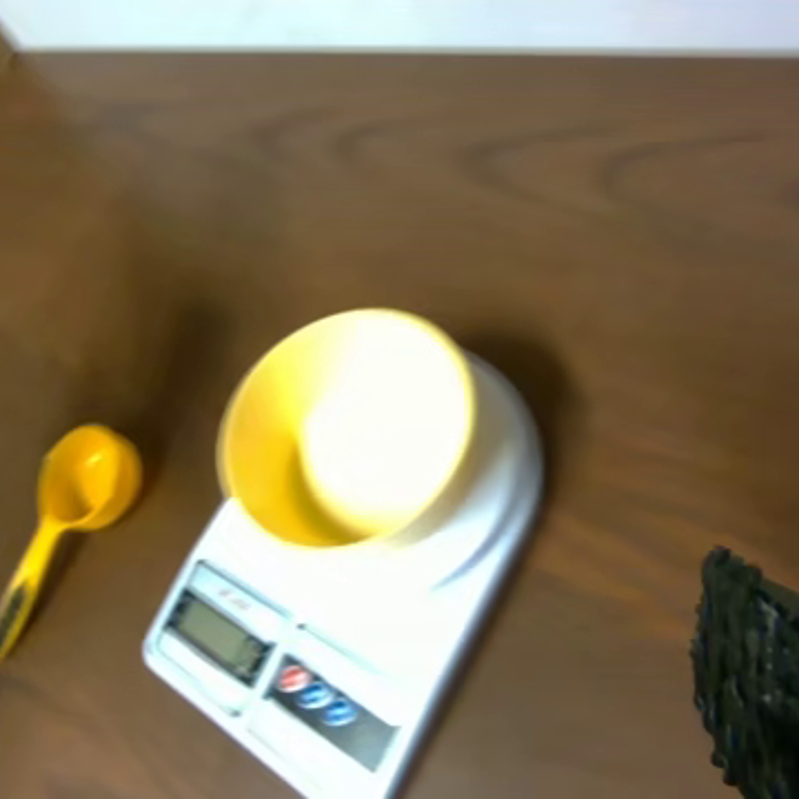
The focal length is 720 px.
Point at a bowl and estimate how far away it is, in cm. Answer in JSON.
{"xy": [349, 420], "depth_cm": 36.8}
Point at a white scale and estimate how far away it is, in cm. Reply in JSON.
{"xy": [309, 640], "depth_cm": 34.3}
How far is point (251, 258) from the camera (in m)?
0.53
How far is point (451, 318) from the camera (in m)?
0.43
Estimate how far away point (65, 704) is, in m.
0.41
